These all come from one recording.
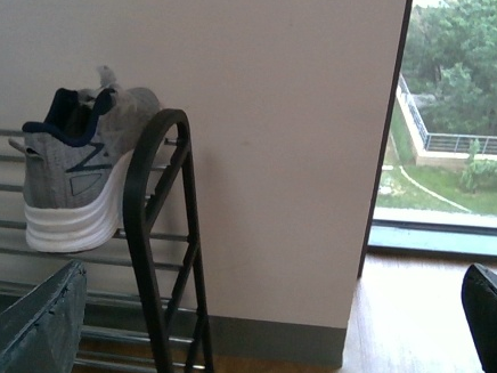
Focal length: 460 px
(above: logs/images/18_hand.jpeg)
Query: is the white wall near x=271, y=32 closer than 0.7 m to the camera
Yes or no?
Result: yes
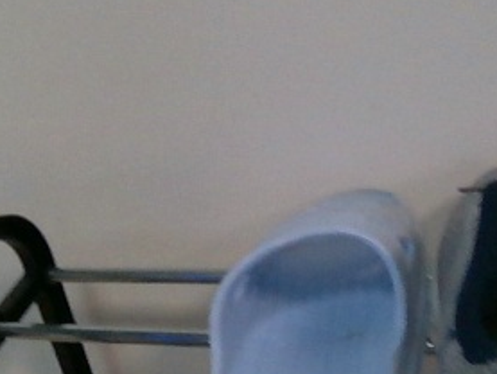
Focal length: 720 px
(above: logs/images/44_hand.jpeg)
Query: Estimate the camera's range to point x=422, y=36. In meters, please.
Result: Looks like 0.381 m.
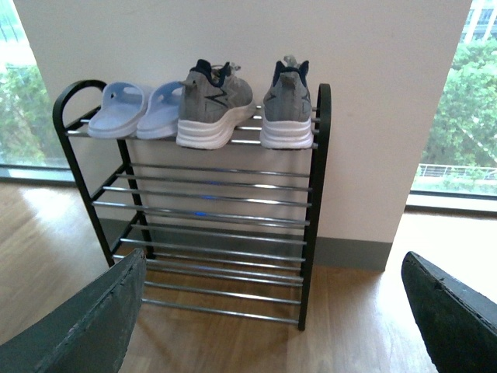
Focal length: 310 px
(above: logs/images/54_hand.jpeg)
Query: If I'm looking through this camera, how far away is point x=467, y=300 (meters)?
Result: Estimated at 0.074 m.
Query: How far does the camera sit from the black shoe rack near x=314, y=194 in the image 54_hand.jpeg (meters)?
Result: About 0.539 m.
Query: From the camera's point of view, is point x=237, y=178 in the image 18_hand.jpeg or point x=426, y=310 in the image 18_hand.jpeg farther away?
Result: I'd go with point x=426, y=310 in the image 18_hand.jpeg.
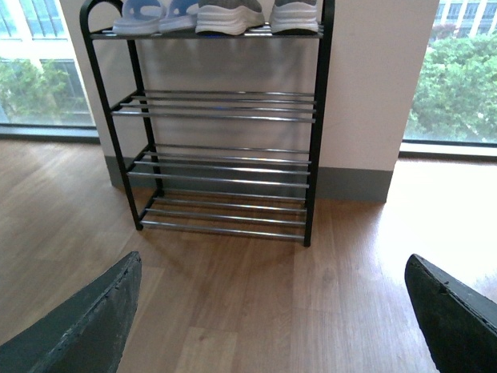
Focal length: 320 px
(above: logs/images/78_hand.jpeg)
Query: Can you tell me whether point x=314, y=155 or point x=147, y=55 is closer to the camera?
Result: Point x=314, y=155, I think.
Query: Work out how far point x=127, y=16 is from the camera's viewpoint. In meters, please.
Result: Looks like 0.668 m.
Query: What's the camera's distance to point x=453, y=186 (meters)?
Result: Maybe 1.105 m.
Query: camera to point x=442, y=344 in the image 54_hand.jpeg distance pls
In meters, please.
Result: I'd estimate 0.081 m.
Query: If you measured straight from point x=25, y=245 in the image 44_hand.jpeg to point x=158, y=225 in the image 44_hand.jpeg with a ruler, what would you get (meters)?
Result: I get 0.084 m.
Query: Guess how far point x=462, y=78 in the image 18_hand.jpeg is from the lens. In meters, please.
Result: Maybe 0.914 m.
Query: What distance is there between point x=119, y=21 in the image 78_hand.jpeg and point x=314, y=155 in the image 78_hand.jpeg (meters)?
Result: About 0.510 m.
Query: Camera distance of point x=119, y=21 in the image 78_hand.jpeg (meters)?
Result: Close to 0.663 m.
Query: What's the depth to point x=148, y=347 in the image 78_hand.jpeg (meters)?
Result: I'd say 0.659 m.
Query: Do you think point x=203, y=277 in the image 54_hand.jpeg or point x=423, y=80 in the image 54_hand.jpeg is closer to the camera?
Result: Point x=423, y=80 in the image 54_hand.jpeg, by the look of it.
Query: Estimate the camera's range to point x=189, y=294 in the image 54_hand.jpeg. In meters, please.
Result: 0.885 m from the camera.
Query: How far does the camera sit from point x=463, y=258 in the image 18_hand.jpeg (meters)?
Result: Estimated at 1.104 m.
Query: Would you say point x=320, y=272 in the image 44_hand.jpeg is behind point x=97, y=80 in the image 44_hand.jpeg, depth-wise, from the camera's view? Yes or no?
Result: no
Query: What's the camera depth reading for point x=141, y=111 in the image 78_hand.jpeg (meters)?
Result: I'd say 0.925 m.
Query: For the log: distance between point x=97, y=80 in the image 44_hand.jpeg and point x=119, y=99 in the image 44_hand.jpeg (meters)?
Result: Straight line: 0.016 m.
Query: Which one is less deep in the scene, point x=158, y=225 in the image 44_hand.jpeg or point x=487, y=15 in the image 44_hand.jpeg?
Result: Point x=487, y=15 in the image 44_hand.jpeg is nearer the lens.
